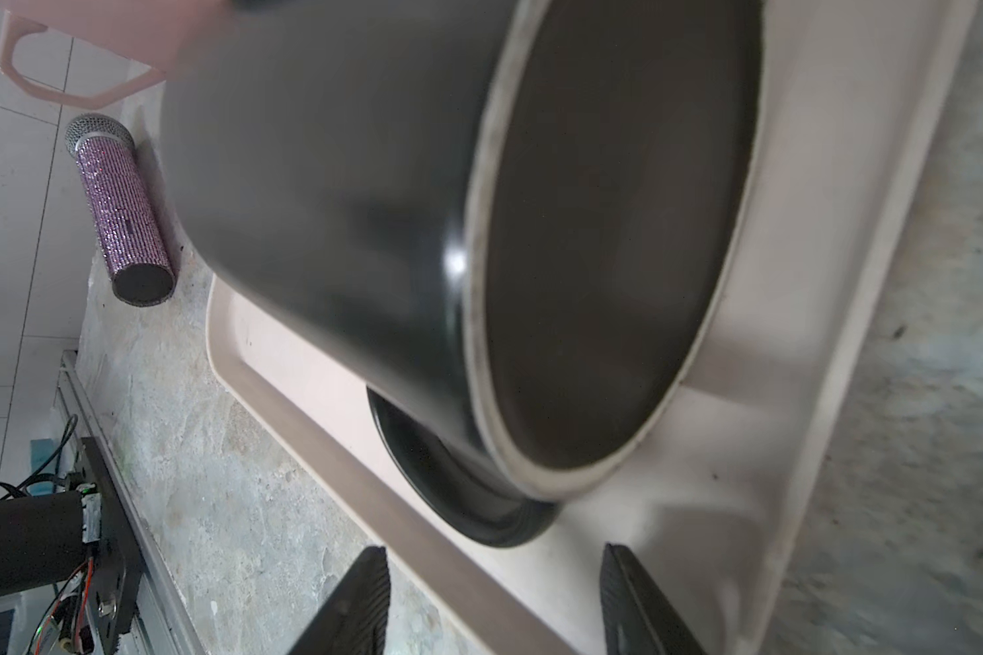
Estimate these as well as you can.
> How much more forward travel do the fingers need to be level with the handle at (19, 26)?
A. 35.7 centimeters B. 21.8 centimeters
B.
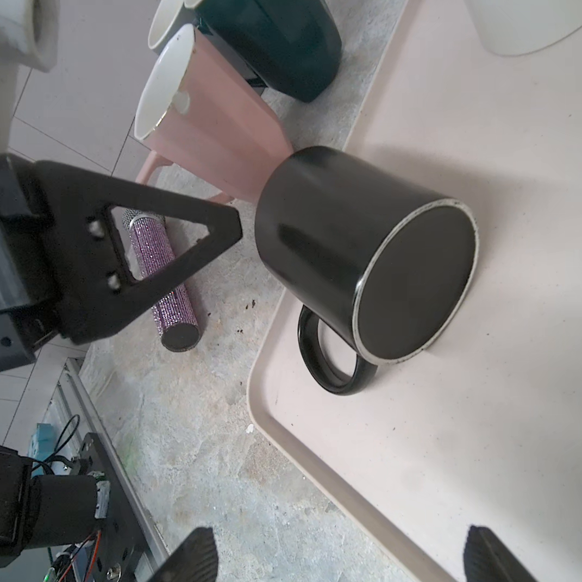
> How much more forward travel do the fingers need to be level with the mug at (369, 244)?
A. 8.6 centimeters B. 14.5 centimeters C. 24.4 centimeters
A.
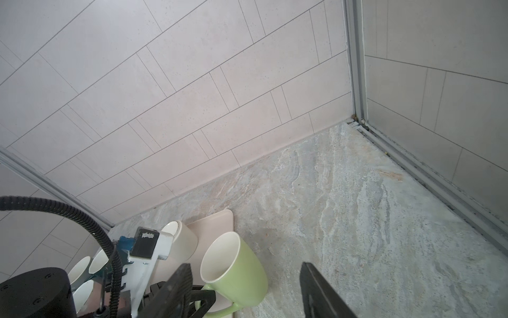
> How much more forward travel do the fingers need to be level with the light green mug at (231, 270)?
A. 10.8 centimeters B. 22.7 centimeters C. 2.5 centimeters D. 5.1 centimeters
A.
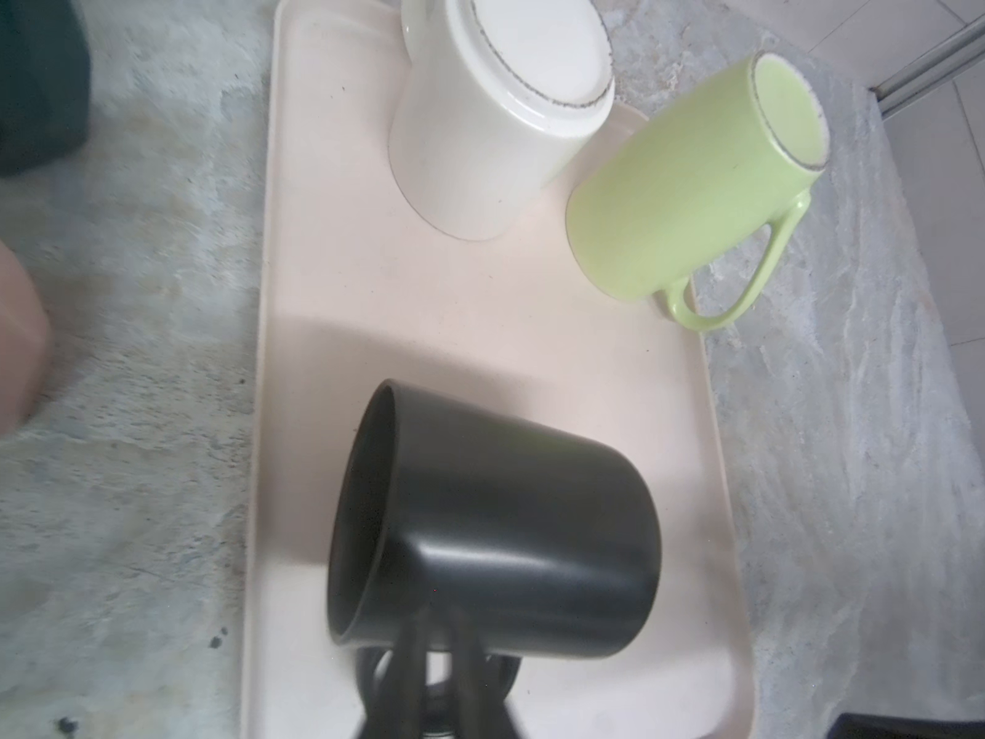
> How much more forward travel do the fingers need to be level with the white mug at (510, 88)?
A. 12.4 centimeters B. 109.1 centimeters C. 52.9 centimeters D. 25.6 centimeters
A.
